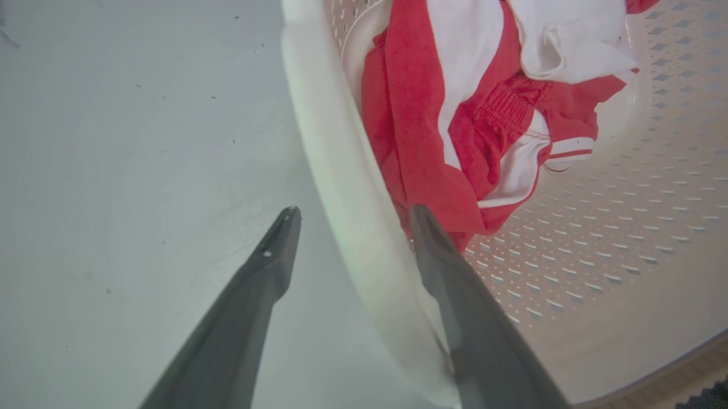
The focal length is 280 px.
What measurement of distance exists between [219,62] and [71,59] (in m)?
0.116

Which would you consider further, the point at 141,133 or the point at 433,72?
the point at 141,133

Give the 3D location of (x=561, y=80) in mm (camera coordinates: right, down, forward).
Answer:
(127, -75, 174)

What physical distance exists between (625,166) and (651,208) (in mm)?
52

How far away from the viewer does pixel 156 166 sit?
0.732 ft

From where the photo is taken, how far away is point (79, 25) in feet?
0.639

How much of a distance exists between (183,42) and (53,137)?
0.441 ft

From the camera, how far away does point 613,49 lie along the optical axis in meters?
0.170

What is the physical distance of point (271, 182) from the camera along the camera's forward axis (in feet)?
0.764

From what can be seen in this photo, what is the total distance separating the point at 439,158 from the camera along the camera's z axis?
16.6 centimetres

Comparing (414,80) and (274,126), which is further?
(274,126)

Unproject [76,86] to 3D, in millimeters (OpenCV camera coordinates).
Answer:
(-224, -87, 204)

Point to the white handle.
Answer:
(341, 170)

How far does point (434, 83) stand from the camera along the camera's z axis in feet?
0.512

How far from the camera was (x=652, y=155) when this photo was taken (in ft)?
0.752

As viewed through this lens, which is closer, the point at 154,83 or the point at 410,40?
the point at 410,40

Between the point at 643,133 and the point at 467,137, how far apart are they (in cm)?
19.5

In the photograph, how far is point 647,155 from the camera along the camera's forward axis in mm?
231
